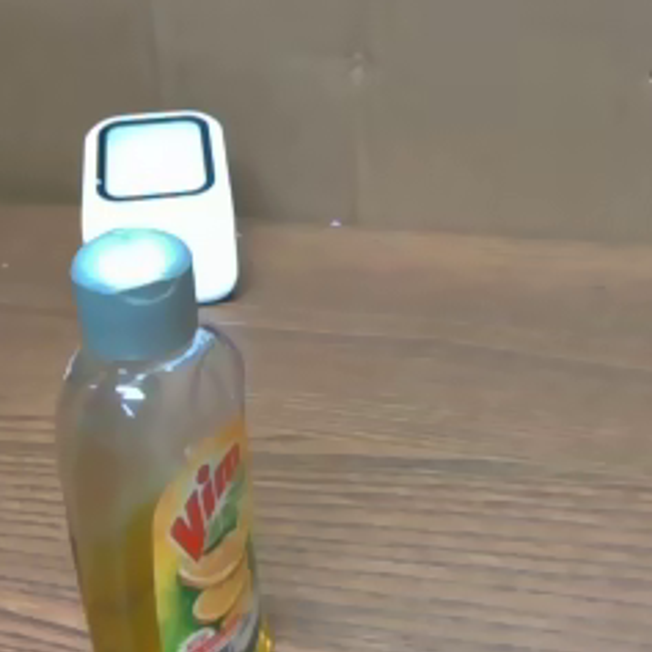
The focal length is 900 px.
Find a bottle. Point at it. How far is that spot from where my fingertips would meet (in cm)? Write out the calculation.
Where the fingertips would meet: at (331, 596), depth ≈ 9.5 cm
Bottle: at (155, 449), depth ≈ 23.4 cm
Ahead = object depth − fingertip depth = 23.4 − 9.5 = 13.9 cm
Right of the fingertips ≈ -4.6 cm
Down from the fingertips ≈ 1.3 cm
Distance = √(ahead² + right² + down²) = √(13.9² + (-4.6)² + 1.3²) = 14.7 cm
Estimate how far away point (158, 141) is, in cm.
57.6
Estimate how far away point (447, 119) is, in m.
0.608
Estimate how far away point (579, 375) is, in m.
0.466
